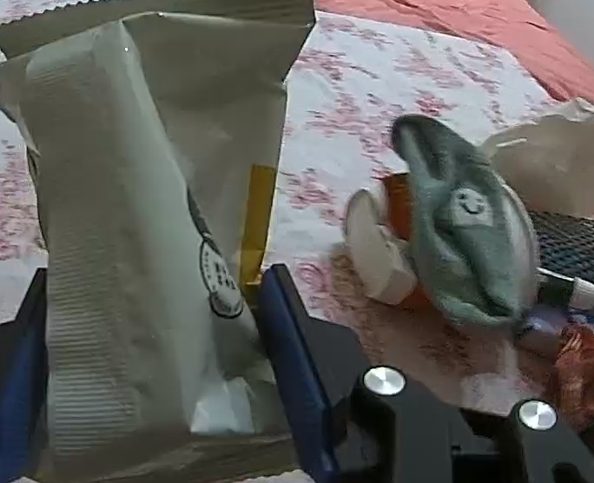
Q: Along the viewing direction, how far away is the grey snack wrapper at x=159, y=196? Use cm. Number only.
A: 9.5
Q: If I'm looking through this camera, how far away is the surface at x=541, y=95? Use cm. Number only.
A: 46.4
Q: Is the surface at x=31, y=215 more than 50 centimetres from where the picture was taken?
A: No.
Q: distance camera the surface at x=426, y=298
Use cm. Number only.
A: 23.6
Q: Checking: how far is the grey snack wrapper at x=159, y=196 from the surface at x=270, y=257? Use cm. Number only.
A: 14.2
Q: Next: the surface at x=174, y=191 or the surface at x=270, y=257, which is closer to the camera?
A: surface at x=174, y=191
